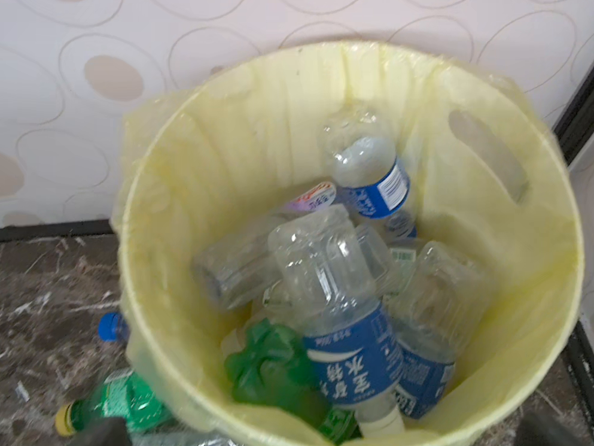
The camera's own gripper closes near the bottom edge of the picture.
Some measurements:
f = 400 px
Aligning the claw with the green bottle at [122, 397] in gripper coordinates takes 0.196 metres to the left and 0.250 metres down.
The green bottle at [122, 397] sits 0.385 metres from the gripper's fingertips.
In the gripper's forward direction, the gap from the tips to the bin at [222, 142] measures 0.240 metres.
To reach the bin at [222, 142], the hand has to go left.
